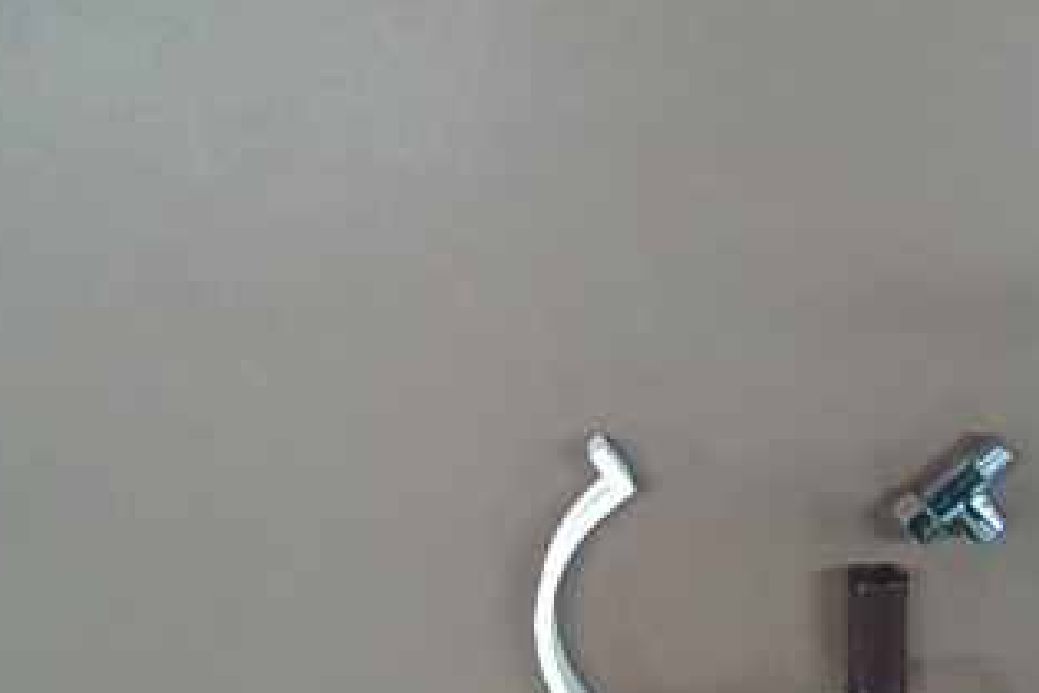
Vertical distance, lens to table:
22.9 in
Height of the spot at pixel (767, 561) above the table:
0.0 in
